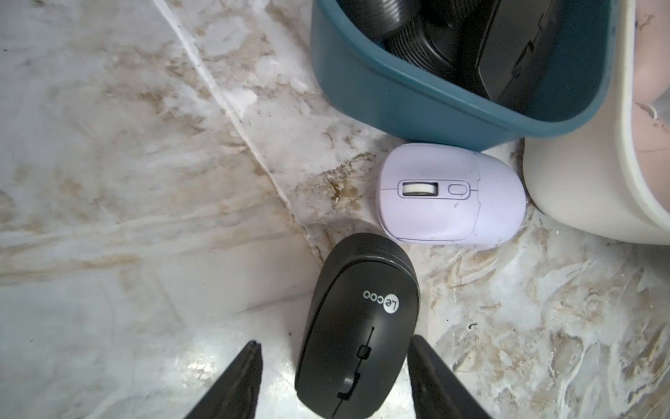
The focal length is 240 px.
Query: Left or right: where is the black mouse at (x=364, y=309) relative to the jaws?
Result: Right
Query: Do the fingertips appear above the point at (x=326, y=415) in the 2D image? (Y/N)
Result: Y
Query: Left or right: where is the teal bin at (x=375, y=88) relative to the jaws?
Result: Right
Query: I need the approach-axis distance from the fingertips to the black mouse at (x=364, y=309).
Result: 2.5 cm
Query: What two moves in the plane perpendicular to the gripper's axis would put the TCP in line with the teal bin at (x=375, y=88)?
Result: Right by 2.1 cm, then up by 8.9 cm
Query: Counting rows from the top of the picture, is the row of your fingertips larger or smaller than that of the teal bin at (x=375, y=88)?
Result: Larger
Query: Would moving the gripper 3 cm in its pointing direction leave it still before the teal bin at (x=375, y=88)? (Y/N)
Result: Y
